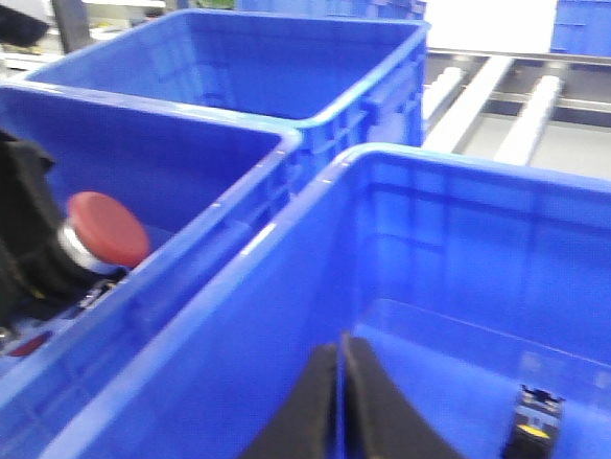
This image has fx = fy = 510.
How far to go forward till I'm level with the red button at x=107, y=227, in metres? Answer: about 0.106 metres
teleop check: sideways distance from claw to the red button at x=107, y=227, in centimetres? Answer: left 9.7 centimetres
